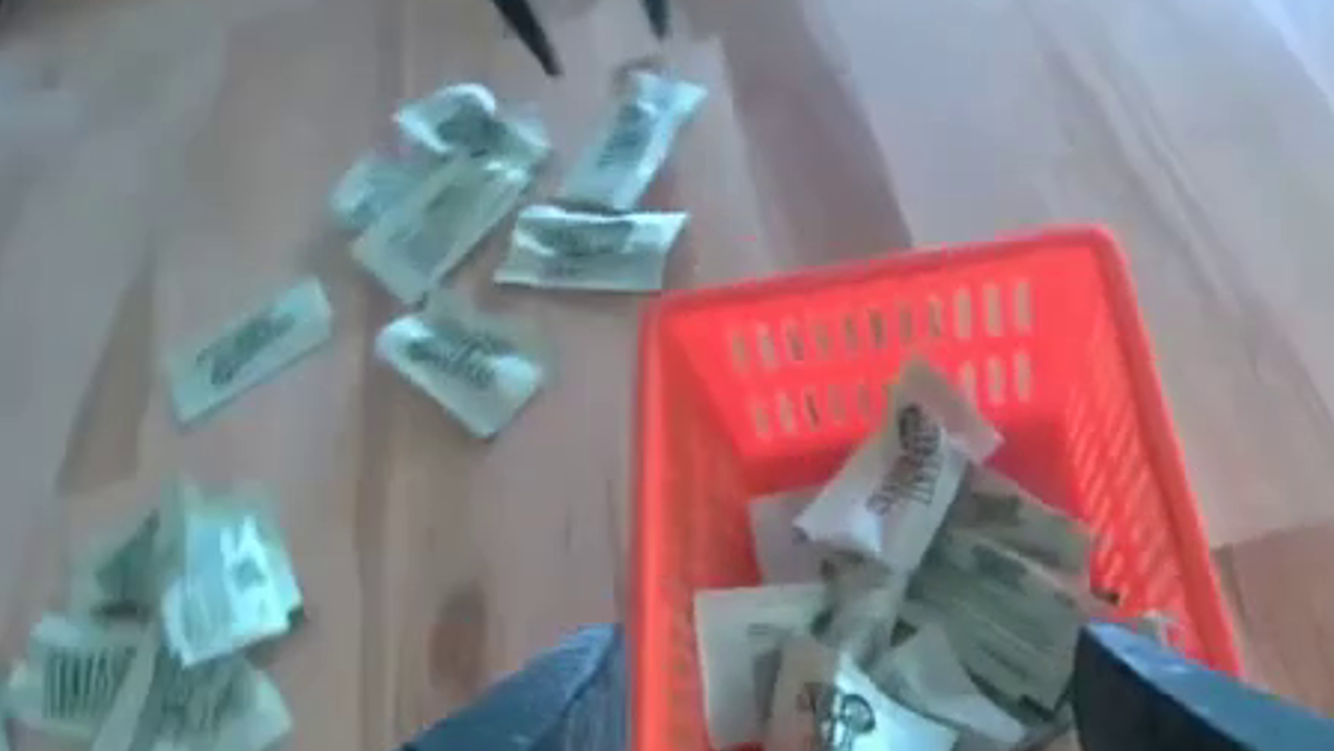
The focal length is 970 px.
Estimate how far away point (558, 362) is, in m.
0.310
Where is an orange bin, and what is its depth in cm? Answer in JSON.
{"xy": [772, 356], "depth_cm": 24.8}
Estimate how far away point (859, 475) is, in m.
0.241
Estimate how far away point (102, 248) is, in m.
0.385
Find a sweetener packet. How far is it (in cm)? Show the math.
Position in the image: (760, 615)
Edge pixels: (758, 589), (768, 714)
Apparent span = √((768 - 758)² + (714 - 589)²) = 125 px
Physical span ≈ 2.8 cm
Depth = focal length · physical span / apparent span = 970 · 2.8 / 125 = 21.7 cm
